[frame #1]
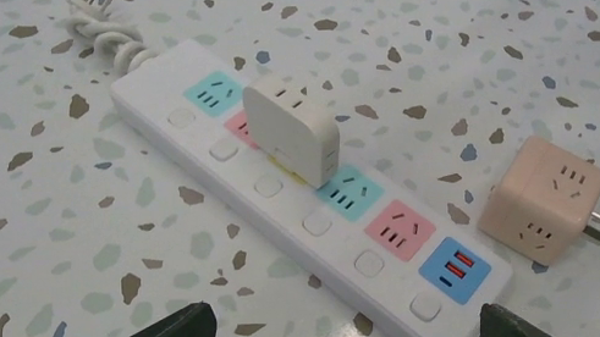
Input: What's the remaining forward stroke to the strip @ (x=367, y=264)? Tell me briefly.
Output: Roughly 96 mm.
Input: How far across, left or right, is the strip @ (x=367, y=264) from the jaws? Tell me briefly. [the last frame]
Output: My estimate is 6 mm right.
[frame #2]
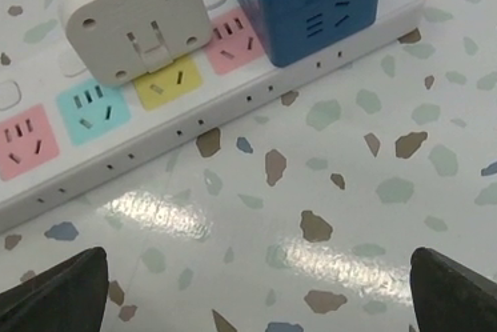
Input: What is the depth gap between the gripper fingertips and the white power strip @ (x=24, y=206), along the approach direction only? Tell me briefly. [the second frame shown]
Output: Around 93 mm forward.
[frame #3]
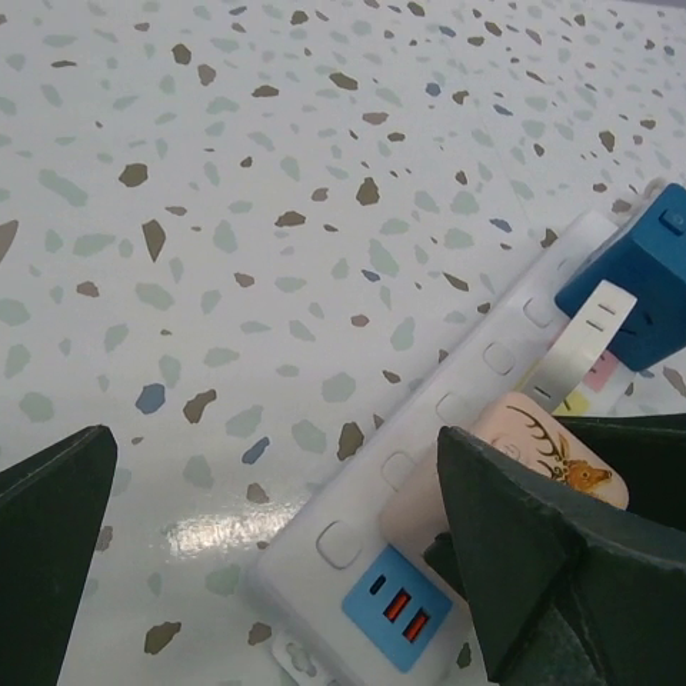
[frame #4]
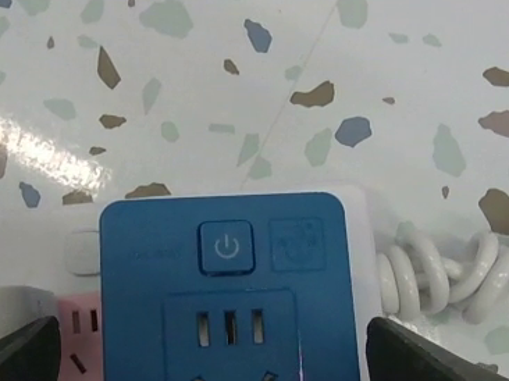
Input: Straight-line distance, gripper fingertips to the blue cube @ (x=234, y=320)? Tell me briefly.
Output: 22 mm.
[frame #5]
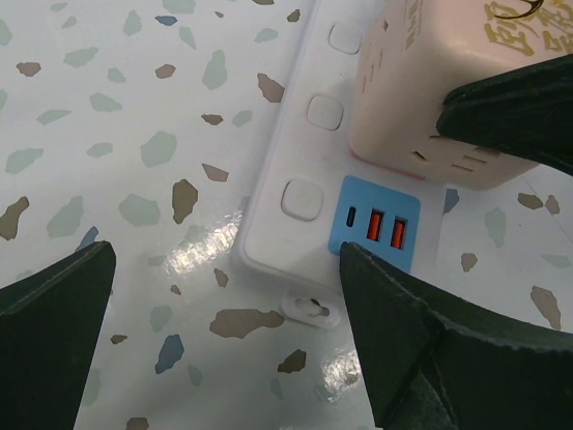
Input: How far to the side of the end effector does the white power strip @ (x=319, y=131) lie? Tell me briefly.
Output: Best guess: 39 mm right.
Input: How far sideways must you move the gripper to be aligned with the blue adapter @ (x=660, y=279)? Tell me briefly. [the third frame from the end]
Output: 171 mm right.
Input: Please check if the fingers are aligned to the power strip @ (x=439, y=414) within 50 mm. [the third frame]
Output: No
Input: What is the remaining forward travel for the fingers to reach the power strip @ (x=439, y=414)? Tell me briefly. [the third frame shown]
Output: The power strip @ (x=439, y=414) is 68 mm ahead.
